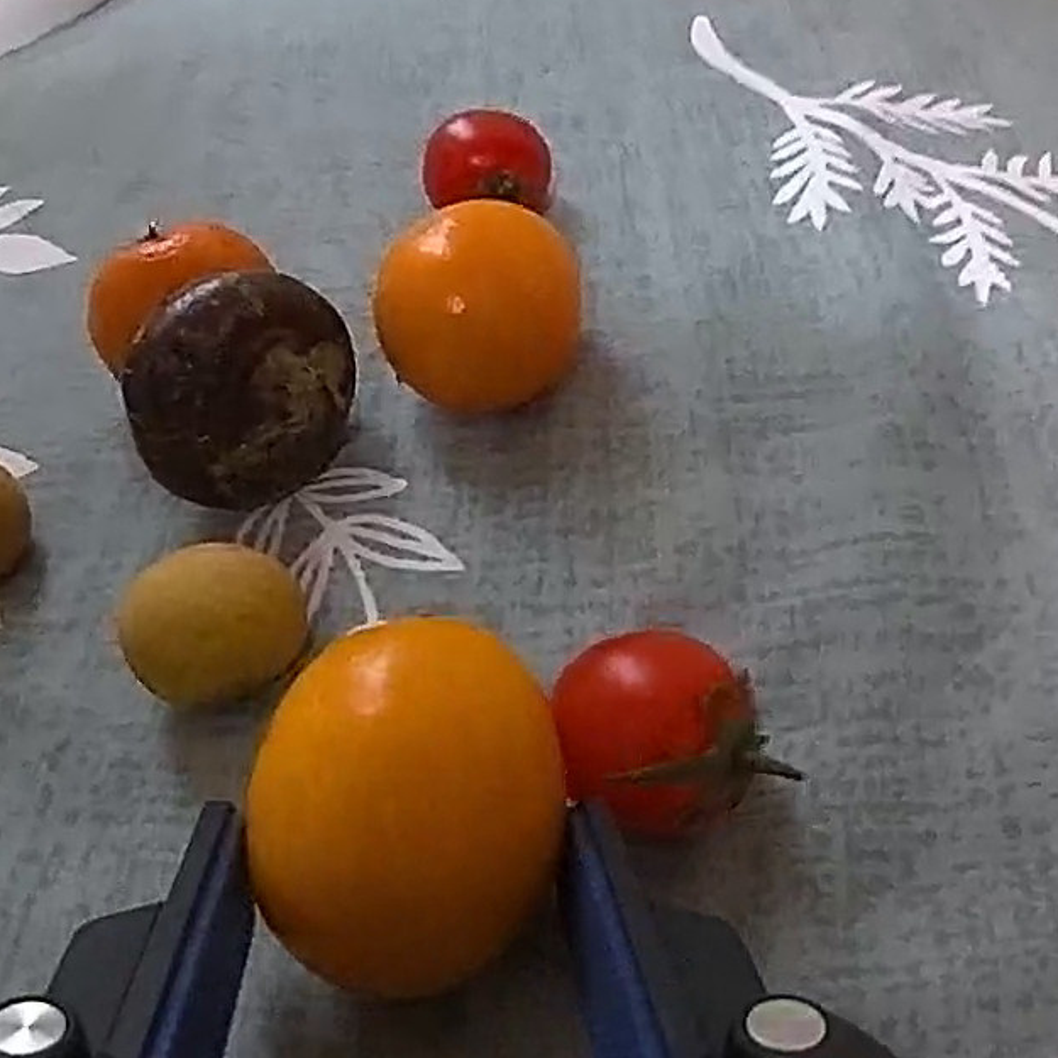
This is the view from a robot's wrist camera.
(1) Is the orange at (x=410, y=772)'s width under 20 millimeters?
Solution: Nope.
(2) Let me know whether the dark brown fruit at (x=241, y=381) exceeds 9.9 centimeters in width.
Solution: Nope.
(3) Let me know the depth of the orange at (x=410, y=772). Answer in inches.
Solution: Around 4.1 inches.
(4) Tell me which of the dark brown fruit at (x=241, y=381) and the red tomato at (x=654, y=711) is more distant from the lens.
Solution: The dark brown fruit.
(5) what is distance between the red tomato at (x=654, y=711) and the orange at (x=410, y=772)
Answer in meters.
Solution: Around 0.034 meters.
